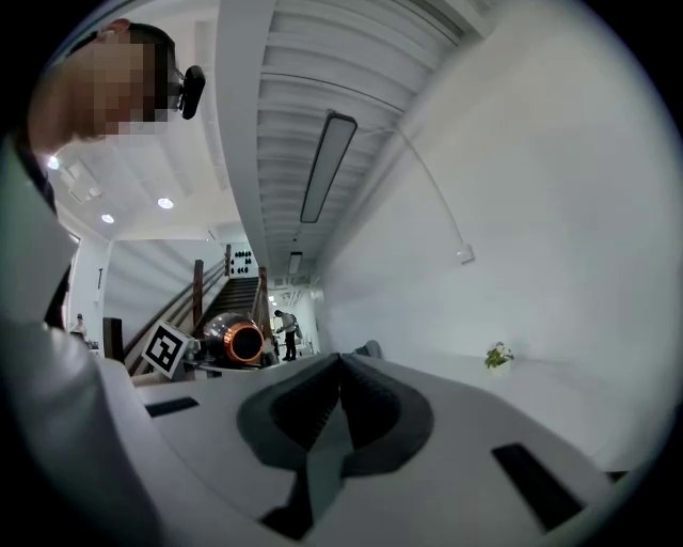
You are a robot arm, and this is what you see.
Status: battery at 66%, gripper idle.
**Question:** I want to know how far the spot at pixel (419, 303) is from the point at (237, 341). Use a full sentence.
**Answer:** Measured in 3D, the distance from the spot at pixel (419, 303) to the point at (237, 341) is 1132 mm.

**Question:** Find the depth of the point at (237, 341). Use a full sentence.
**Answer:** The depth of the point at (237, 341) is 206 mm.

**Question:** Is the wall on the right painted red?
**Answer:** No, it's white.

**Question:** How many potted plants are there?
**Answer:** There is one potted plant.

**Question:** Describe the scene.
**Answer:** A fisheye view shows a bright room with white walls, a ribbed ceiling and long light fixtures. A person with a blurred face leans in at the upper left, and dark gripper fingers are in front over a pale surface. Farther back are a staircase, a rounded object with an orange ring, and someone standing.

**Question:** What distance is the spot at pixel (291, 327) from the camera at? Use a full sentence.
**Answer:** The estimated depth of the spot at pixel (291, 327) from the camera is 4452 mm.

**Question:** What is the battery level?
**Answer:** The battery is at 66%.

